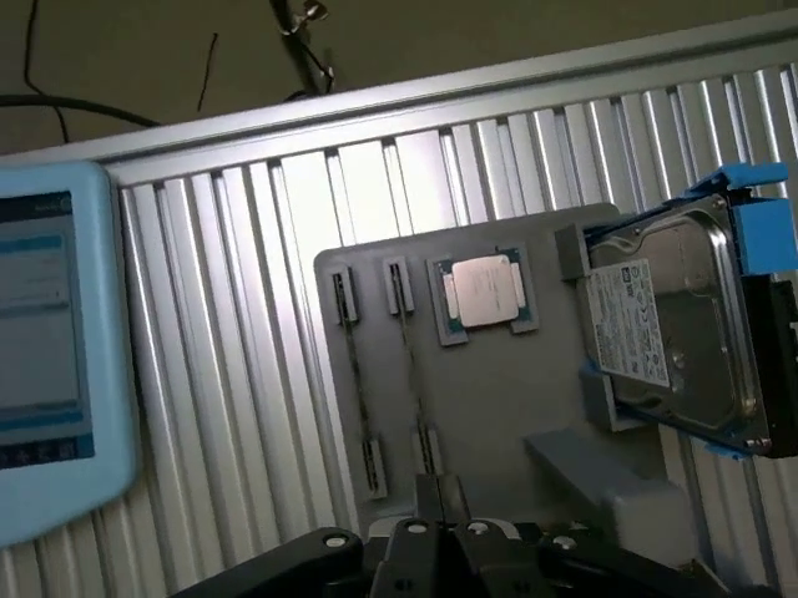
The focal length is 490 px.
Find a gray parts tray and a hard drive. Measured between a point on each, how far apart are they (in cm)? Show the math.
Gray parts tray: pixel (496, 386), depth: about 32.4 cm
Hard drive: pixel (691, 335), depth: about 20.6 cm
Offset across the image: about 7.2 cm
Depth offset = 32.4 - 20.6 = 11.8 cm
Straight-line distance = sqrt(offset across the image^2 + depth offset^2) = sqrt(7.2^2 + 11.8^2) = 13.8 cm
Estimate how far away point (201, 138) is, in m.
0.33
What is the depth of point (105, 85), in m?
1.23
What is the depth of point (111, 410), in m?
0.29
